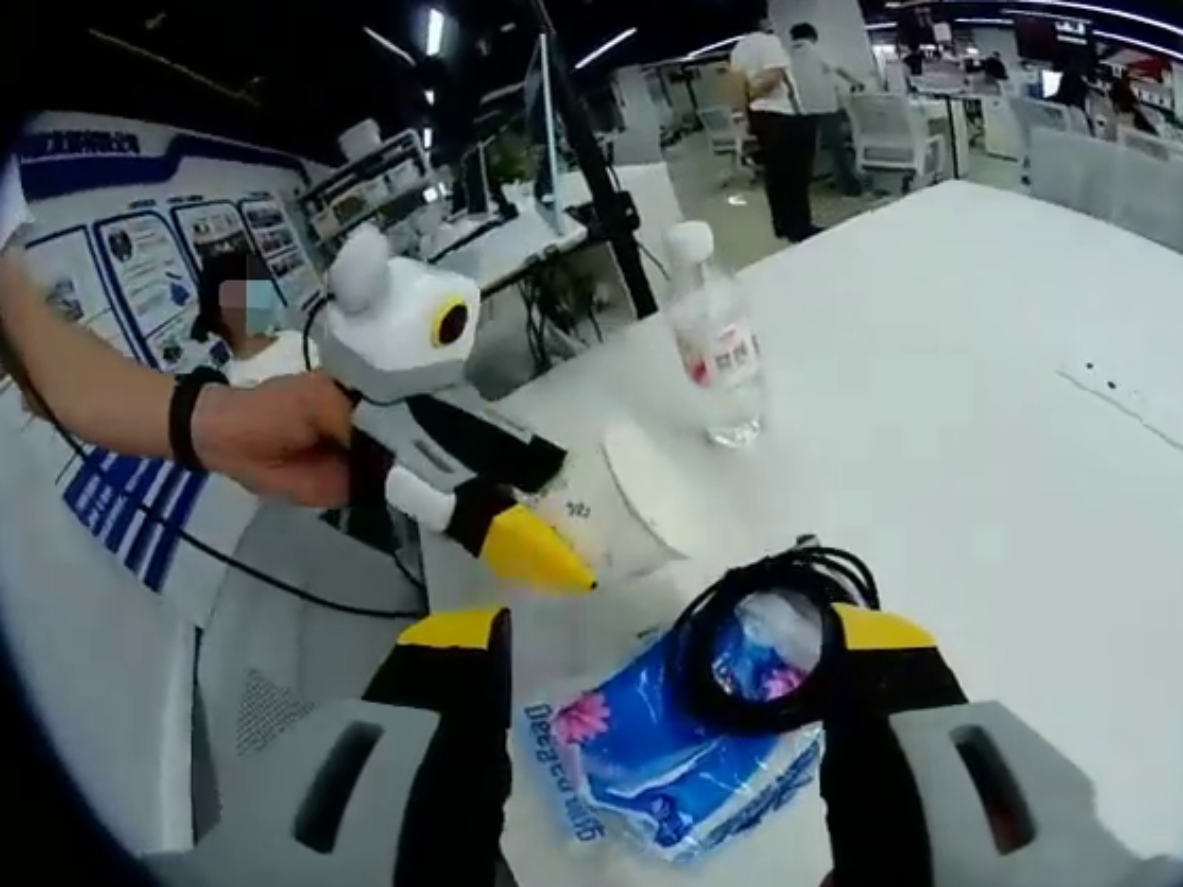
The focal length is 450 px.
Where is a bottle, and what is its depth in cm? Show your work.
Position in the image: (710, 323)
Edges: (677, 346), (748, 324)
Size in pixels = √((748 - 677)² + (346 - 324)²) = 74 px
True size ≈ 5.1 cm
Depth = focal length × true size / size in pixels = 450 × 5.1 / 74 = 31.0 cm
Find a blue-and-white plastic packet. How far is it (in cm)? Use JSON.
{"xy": [625, 762], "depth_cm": 16.7}
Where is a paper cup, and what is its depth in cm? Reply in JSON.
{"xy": [621, 503], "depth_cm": 17.6}
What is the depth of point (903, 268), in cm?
50.6
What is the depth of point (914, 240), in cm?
56.4
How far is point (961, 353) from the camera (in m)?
0.355
